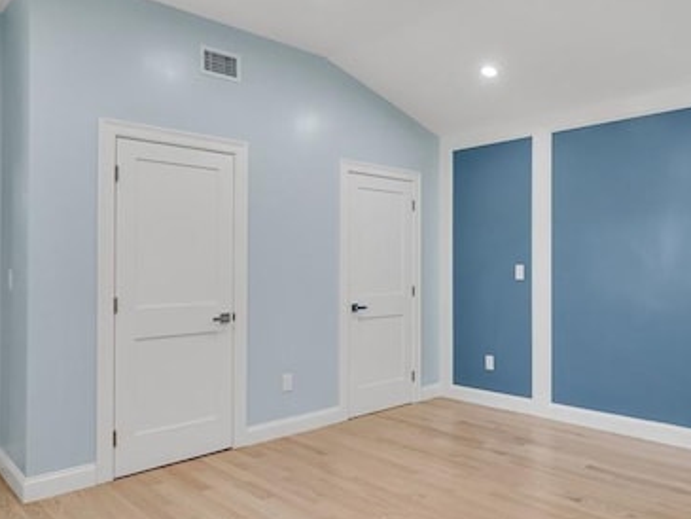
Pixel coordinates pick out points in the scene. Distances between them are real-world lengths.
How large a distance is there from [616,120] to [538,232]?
113 cm

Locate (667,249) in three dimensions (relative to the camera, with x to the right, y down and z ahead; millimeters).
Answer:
(2456, -80, 3938)

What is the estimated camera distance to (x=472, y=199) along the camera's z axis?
5.40m

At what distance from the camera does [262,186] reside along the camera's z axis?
14.2 ft

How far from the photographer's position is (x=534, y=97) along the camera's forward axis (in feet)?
14.9

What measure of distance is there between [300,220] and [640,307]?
279cm

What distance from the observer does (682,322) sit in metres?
3.85

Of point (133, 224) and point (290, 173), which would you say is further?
point (290, 173)

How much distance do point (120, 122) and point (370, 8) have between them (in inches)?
69.7

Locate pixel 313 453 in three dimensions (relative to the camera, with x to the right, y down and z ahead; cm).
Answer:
(-20, 138, 399)

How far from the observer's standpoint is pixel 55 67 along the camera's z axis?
3.48 metres

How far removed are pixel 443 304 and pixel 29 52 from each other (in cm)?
393

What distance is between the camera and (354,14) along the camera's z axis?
3.87 m

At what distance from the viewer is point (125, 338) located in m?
3.70

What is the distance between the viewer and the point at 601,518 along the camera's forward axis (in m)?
2.77

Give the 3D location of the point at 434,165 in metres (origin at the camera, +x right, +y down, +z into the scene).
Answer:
(0.94, -0.97, 5.67)

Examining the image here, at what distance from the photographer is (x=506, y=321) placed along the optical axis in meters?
5.06

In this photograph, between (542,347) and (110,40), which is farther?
(542,347)

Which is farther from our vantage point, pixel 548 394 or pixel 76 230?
pixel 548 394

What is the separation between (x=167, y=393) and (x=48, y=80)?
2.02 metres

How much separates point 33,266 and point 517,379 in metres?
3.84
